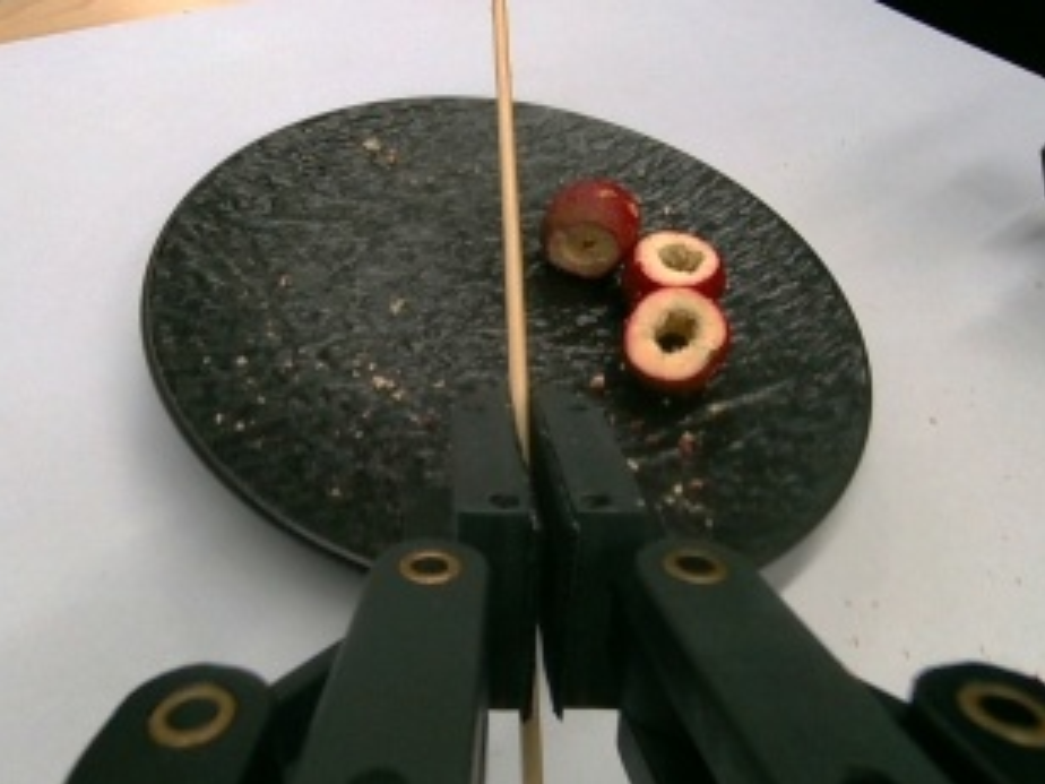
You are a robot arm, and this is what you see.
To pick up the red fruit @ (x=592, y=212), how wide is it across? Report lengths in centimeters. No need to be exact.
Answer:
I'd put it at 3 centimetres.
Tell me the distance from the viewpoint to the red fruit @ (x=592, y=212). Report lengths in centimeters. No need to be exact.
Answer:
Looks like 22 centimetres.
